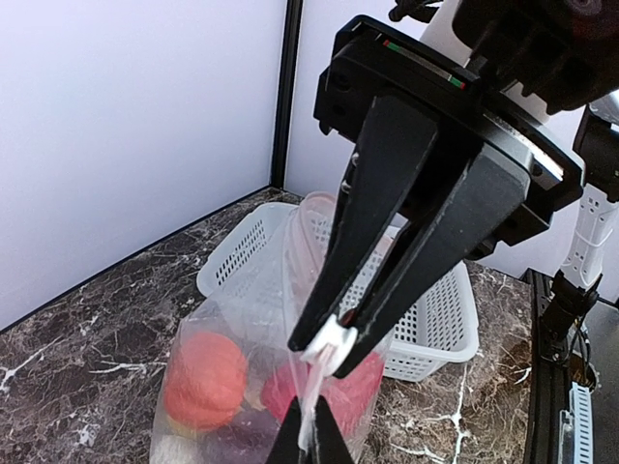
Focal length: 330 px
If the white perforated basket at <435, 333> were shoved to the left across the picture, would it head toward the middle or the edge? The middle.
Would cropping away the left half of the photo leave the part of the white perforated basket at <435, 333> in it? Yes.
